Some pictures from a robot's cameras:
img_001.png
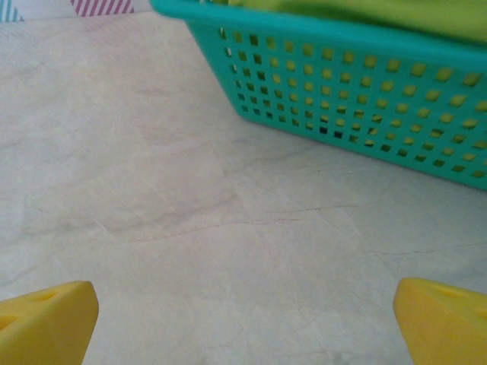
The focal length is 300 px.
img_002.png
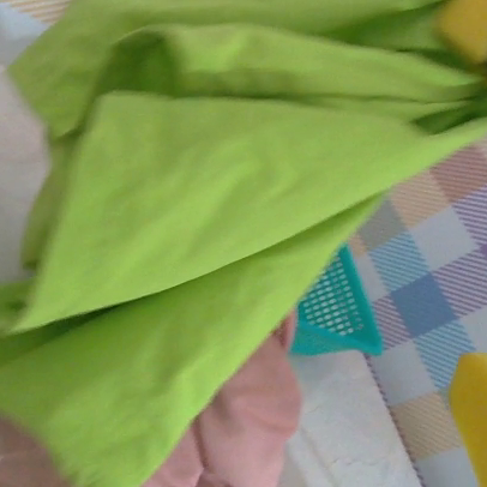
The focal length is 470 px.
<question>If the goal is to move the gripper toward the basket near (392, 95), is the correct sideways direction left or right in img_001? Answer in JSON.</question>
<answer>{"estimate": "right"}</answer>
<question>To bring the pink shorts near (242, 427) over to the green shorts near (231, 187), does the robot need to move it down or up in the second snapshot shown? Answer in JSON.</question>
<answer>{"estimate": "up"}</answer>
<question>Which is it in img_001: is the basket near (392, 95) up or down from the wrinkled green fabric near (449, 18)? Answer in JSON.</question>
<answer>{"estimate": "down"}</answer>
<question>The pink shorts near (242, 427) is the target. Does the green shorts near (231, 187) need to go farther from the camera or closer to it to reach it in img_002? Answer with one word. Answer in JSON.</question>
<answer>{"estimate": "farther"}</answer>
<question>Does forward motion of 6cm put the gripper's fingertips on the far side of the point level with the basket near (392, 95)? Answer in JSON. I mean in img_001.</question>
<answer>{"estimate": false}</answer>
